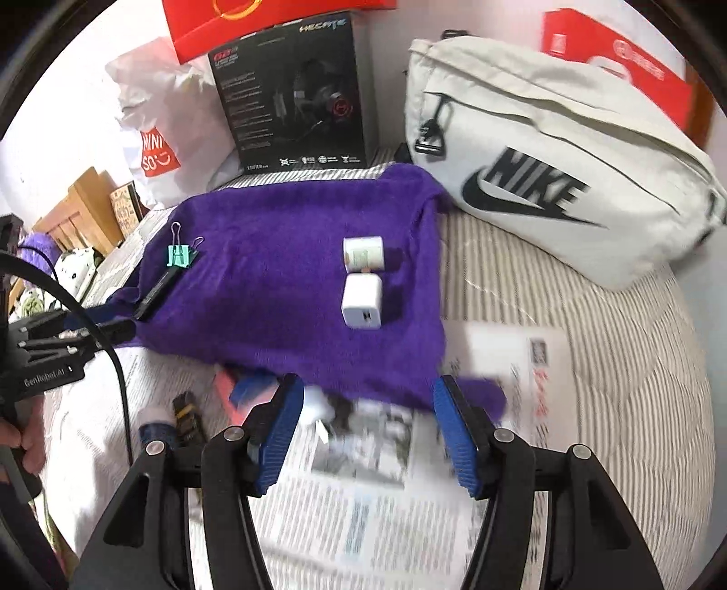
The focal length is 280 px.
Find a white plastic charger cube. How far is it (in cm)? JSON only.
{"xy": [362, 293], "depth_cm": 19.4}
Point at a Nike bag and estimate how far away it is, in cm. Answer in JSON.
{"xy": [551, 150], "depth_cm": 17.2}
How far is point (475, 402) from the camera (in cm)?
14.5
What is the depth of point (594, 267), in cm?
20.5
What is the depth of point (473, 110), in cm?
19.7
